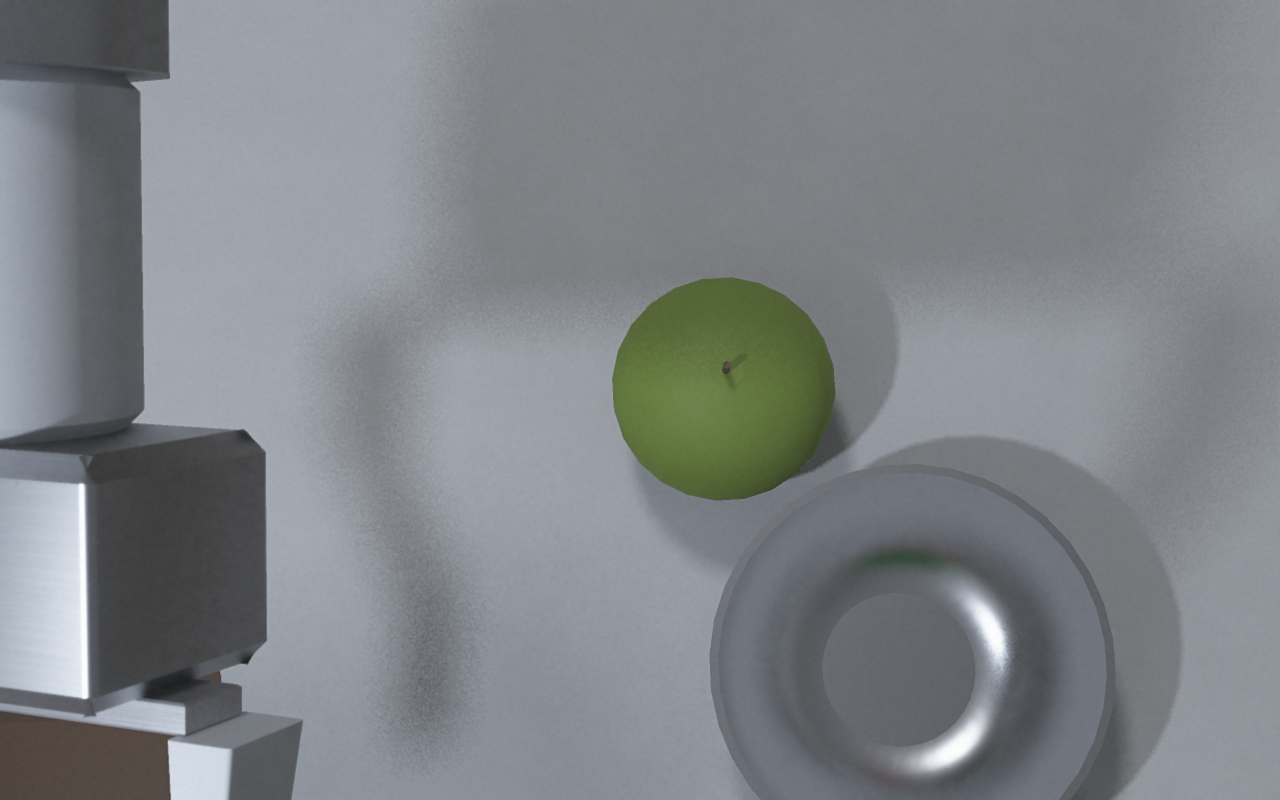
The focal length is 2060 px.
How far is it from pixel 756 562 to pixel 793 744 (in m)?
0.067

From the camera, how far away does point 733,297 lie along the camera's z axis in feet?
2.268

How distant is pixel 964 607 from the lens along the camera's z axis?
2.397 ft

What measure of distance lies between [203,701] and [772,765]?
361 mm

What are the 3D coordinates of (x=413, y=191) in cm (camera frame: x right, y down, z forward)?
(-8.4, -7.7, 76.4)

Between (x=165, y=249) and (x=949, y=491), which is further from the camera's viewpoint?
(x=165, y=249)

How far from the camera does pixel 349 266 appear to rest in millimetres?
759

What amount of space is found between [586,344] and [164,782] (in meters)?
0.216

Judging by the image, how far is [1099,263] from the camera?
0.755m

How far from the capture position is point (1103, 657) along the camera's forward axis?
688 millimetres

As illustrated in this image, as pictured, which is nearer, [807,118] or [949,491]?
[949,491]

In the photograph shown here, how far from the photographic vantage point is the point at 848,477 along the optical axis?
698mm

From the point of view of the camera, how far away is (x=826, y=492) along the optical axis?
69.8 cm

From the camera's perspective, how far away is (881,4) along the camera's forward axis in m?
0.772

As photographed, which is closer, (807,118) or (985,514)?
(985,514)

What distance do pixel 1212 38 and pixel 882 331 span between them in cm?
16.7

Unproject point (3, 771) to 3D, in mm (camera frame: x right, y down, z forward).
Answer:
(-225, 131, 730)
